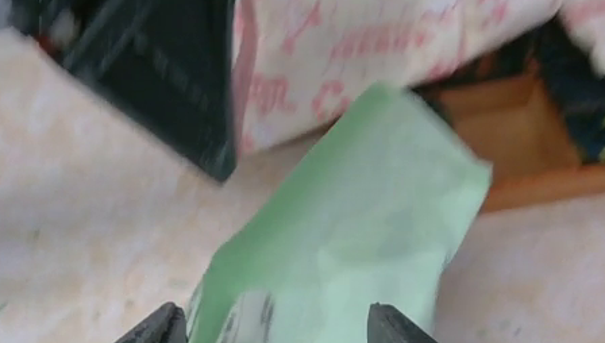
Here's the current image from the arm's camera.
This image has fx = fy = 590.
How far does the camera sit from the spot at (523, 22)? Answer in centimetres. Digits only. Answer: 40.6
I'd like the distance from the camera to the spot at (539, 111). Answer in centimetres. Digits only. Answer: 48.0
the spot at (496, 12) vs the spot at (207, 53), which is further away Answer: spot at (496, 12)
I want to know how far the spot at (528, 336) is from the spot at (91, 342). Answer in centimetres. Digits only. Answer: 33.1
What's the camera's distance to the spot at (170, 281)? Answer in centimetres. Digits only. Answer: 45.6
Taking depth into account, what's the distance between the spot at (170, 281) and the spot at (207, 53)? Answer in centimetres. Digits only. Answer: 27.6
